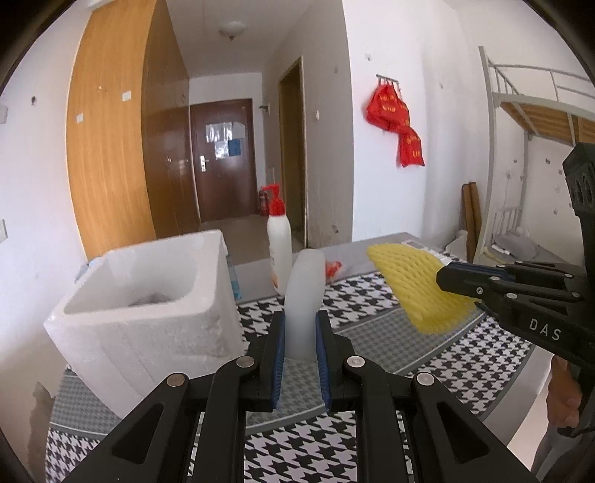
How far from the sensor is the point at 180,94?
2015 millimetres

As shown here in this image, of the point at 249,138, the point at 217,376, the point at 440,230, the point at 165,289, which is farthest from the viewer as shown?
the point at 249,138

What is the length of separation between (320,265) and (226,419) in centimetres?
10.5

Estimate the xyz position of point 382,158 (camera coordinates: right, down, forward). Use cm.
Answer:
(56.1, -67.5, 137.0)

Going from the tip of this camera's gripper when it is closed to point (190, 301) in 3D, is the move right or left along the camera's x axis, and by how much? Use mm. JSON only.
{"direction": "left", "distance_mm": 73}

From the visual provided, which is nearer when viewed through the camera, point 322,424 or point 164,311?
point 164,311

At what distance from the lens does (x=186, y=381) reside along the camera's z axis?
66 millimetres

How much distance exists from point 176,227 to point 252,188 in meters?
2.127

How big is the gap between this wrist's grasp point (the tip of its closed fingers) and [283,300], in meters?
0.282

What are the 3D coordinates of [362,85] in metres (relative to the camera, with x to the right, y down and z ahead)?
(0.399, -1.105, 1.109)

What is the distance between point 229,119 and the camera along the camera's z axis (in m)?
3.068

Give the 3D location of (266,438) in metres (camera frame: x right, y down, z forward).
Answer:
(-0.034, 0.186, 0.182)

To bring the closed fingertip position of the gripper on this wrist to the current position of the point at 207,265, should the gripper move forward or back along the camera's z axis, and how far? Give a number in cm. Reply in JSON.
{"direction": "forward", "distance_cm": 5.8}

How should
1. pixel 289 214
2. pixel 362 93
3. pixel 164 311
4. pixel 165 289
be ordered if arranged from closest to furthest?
1. pixel 164 311
2. pixel 165 289
3. pixel 362 93
4. pixel 289 214

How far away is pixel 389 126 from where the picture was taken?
1223 millimetres

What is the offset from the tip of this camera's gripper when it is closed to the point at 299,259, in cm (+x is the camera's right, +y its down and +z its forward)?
(0.0, -3.4, 1.5)

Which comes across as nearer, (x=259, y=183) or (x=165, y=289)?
(x=165, y=289)

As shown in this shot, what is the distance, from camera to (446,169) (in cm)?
160.7

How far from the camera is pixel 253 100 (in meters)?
3.046

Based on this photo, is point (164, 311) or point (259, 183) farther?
point (259, 183)

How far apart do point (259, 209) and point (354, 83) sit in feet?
9.648

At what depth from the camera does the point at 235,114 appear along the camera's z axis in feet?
10.038

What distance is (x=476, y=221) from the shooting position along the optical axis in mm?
1832

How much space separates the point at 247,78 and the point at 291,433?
4211 mm

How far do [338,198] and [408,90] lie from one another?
1.038 metres

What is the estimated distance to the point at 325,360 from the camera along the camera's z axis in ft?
0.267

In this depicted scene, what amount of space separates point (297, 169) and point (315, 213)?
965 mm
